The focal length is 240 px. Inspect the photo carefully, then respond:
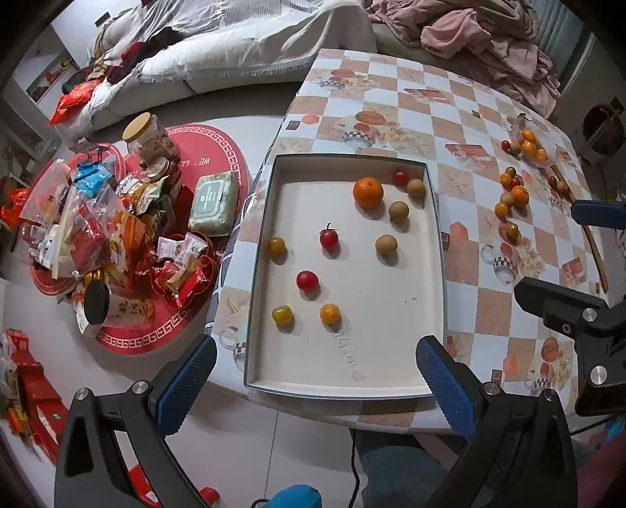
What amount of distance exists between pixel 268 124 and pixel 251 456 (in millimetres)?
1526

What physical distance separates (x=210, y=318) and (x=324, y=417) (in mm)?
187

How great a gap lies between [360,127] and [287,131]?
122 millimetres

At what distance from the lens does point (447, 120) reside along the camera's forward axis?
34.8cm

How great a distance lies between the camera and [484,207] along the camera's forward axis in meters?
0.296

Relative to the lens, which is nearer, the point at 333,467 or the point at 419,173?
the point at 419,173

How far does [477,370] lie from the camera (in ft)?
0.779

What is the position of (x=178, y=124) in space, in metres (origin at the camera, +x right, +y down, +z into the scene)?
(-0.875, -0.913, 1.164)

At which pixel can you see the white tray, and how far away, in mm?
(344, 391), 235 mm

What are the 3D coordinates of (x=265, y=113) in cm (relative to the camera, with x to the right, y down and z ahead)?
(-27.3, -83.5, 110.2)

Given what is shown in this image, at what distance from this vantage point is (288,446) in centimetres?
70.9

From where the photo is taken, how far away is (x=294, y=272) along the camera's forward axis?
28.3cm

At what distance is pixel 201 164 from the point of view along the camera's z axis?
0.599m

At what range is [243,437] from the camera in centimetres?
72.6

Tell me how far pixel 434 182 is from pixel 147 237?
1.995ft

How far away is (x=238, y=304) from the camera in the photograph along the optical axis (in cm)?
28.2

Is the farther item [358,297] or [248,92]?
[248,92]

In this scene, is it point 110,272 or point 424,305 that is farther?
point 110,272
